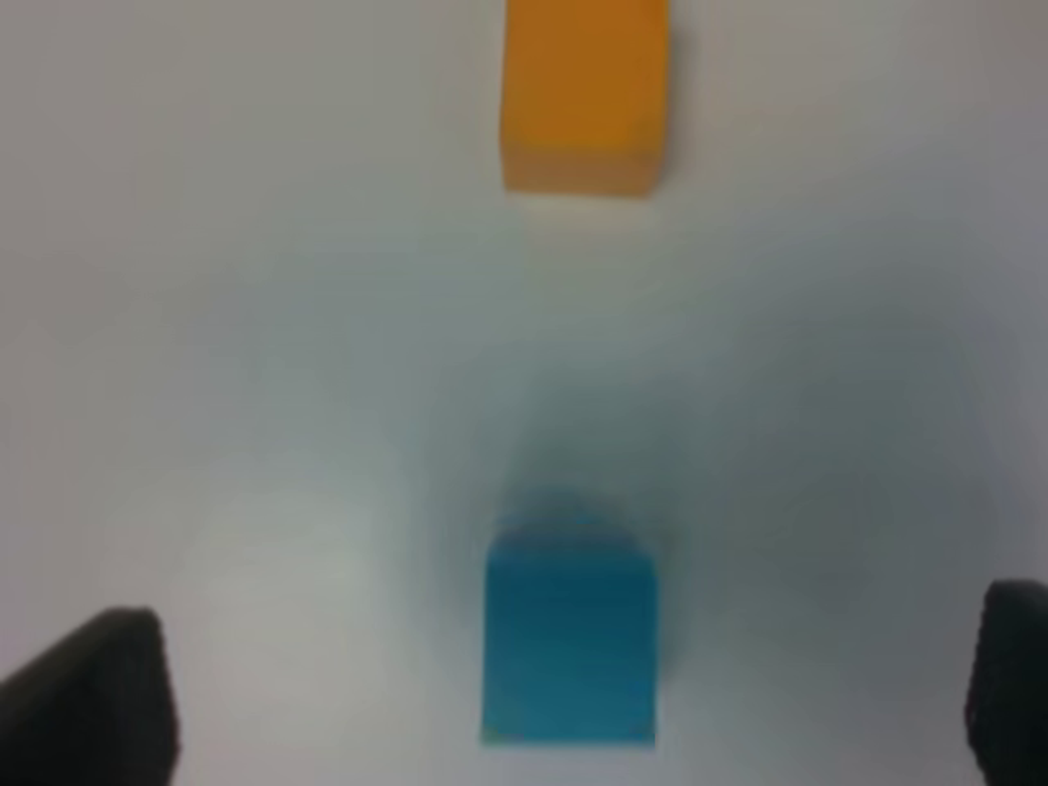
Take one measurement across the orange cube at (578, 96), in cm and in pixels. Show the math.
Physical span ~ 4.0 cm
Endpoints: (502, 94), (667, 99)
Span in the image = sqrt((667 - 502)**2 + (99 - 94)**2) = 165 px
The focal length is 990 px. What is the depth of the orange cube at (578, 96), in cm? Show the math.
Distance from the camera = focal length * physical span / span in the image = 990 * 4.0 / 165 = 24.0 cm
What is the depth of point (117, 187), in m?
0.278
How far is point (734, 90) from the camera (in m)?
0.283
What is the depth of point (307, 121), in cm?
28.1
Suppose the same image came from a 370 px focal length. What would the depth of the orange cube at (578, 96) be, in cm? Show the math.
Distance from the camera = focal length * physical span / span in the image = 370 * 4.0 / 165 = 9.0 cm
